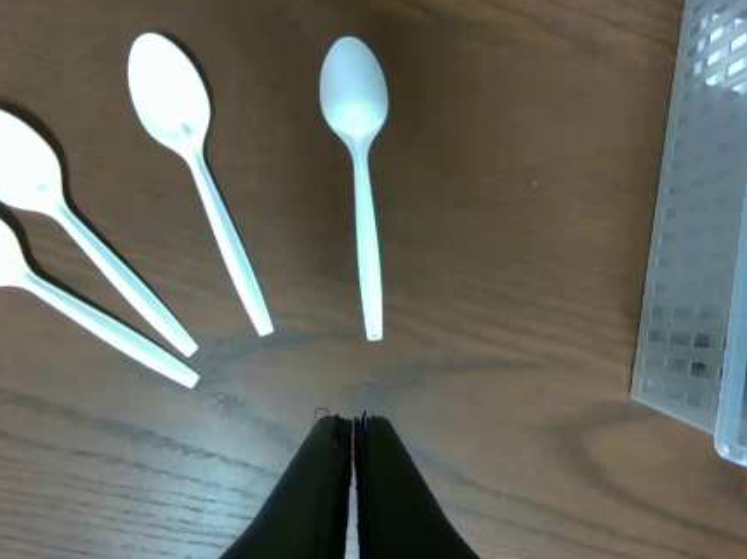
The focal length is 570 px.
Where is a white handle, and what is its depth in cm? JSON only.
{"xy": [112, 332], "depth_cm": 29.2}
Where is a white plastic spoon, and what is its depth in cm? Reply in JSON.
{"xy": [7, 153], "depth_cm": 29.1}
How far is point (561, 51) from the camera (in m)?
0.33
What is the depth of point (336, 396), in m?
0.30
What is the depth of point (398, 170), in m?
0.31
